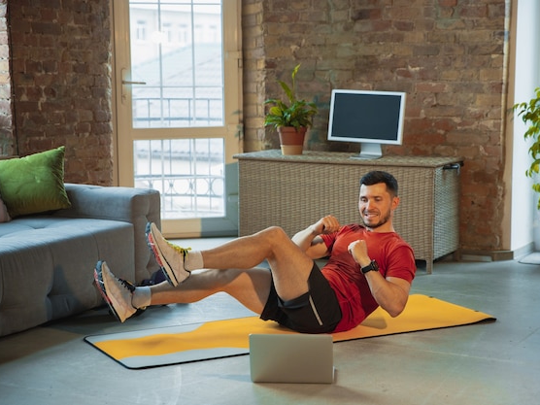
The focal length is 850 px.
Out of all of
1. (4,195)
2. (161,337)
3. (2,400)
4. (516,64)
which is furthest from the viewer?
(516,64)

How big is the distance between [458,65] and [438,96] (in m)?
0.24

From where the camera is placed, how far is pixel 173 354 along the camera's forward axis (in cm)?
355

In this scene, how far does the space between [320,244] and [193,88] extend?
8.85ft

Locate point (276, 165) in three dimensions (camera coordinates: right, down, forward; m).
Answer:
(0.04, -0.25, 5.67)

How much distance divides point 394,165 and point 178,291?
208 cm

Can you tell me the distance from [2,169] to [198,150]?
1.95 metres

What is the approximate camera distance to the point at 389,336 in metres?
3.84

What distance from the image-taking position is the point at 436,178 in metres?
5.21

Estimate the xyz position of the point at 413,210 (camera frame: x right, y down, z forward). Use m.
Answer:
(0.89, 0.05, 5.24)

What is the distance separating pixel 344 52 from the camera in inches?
233

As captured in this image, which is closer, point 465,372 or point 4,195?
point 465,372

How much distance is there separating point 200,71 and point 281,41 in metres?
0.65

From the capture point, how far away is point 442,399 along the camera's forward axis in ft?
10.0

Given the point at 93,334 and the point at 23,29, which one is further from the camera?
the point at 23,29

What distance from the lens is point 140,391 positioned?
3.14 meters

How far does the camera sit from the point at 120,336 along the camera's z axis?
3825mm

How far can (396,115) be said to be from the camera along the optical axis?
17.8 feet

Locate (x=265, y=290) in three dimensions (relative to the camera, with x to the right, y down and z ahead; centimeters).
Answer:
(-2, 38, 364)

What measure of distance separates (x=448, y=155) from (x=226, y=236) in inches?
71.1

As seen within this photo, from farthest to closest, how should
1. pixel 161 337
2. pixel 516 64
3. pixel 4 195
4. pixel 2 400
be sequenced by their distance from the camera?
1. pixel 516 64
2. pixel 4 195
3. pixel 161 337
4. pixel 2 400

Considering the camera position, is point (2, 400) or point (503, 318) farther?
point (503, 318)

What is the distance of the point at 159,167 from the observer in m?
6.27
